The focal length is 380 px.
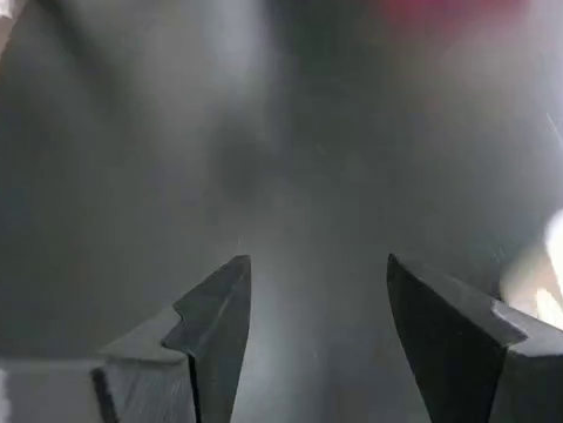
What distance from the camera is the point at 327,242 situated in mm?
300

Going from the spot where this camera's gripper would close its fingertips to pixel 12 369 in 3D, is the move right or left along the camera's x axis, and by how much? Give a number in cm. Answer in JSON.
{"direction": "left", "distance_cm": 3.8}

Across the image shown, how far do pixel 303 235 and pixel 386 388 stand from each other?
0.123 meters

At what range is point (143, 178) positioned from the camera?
0.339m

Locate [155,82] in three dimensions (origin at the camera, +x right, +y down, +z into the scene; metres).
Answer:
(-0.127, -0.129, 0.387)

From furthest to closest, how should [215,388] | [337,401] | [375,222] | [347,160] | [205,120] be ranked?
[205,120], [347,160], [375,222], [337,401], [215,388]

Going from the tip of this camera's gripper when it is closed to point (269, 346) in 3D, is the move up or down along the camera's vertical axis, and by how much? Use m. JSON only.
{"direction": "down", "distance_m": 0.076}

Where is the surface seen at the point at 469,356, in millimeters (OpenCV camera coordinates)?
(34, 26, 68)

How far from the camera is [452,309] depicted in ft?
0.237

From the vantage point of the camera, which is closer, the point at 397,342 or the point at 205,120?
the point at 397,342

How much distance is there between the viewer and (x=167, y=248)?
30.9cm

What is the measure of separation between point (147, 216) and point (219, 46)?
0.657 feet

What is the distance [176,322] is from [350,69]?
0.356 meters

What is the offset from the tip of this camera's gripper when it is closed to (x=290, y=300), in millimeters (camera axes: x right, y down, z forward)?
(-7, 47, 174)

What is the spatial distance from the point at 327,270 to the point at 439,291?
21.3 centimetres

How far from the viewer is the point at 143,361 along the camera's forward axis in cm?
4.6

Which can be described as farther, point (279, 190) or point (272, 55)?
point (272, 55)

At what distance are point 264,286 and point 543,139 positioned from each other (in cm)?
26.9

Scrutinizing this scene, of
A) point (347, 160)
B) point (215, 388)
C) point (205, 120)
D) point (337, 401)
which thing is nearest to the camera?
point (215, 388)

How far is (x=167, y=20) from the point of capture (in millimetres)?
426

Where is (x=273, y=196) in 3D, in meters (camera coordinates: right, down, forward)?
(-0.006, -0.012, 0.321)

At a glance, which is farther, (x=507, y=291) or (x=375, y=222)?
(x=375, y=222)

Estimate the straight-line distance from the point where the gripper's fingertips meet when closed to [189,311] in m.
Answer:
0.048

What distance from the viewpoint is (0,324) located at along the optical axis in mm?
293

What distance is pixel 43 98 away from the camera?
39.2 cm

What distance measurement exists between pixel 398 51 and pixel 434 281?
13.92 inches

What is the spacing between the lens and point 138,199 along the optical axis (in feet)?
1.085
